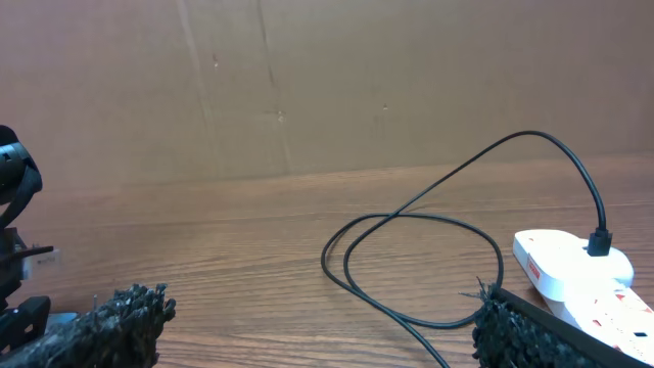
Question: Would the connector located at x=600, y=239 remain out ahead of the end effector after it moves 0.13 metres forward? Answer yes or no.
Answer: yes

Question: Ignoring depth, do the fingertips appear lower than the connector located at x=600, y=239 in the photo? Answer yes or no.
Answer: yes

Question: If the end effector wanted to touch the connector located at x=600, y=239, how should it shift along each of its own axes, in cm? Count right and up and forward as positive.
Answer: 24, -9, 17

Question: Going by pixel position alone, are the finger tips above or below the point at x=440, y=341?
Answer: above

